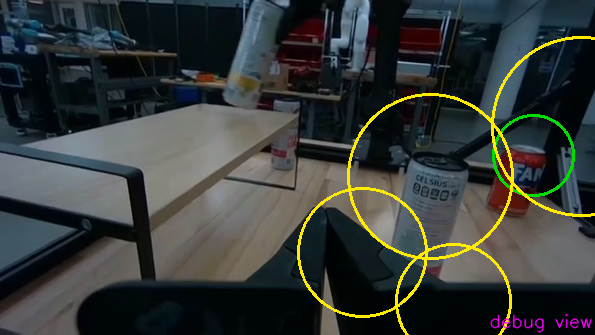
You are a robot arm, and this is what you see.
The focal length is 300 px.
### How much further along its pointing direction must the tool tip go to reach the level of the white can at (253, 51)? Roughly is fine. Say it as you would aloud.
thirty-seven centimetres

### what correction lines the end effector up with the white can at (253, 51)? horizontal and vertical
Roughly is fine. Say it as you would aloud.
left: eight centimetres, up: seven centimetres

